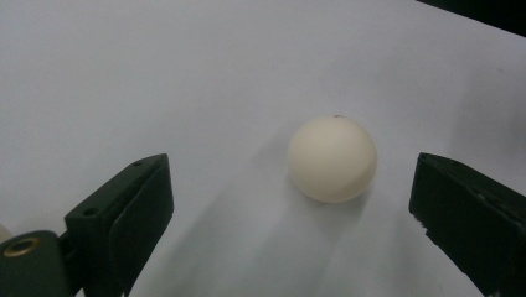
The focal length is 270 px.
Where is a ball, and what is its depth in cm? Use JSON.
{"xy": [333, 160], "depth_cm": 10.8}
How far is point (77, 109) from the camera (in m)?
0.156
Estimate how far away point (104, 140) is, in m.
0.144
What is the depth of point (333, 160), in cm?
10.8
